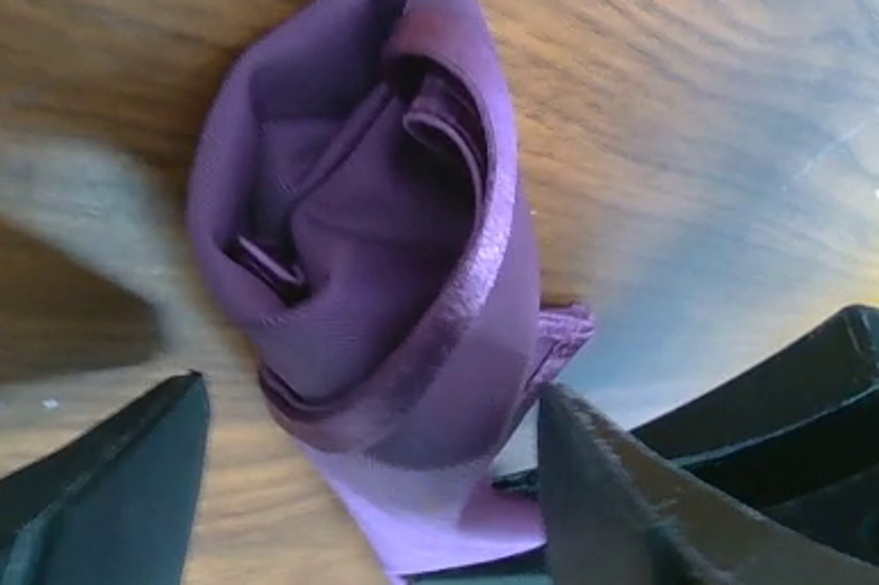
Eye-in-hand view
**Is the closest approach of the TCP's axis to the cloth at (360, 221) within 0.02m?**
no

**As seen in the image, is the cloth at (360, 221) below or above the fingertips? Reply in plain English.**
The cloth at (360, 221) appears above the fingertips in the image.

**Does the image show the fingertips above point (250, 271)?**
No.

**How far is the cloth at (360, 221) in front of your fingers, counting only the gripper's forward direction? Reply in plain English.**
For the fingertips to be even with the cloth at (360, 221), the arm must advance 0.2in.

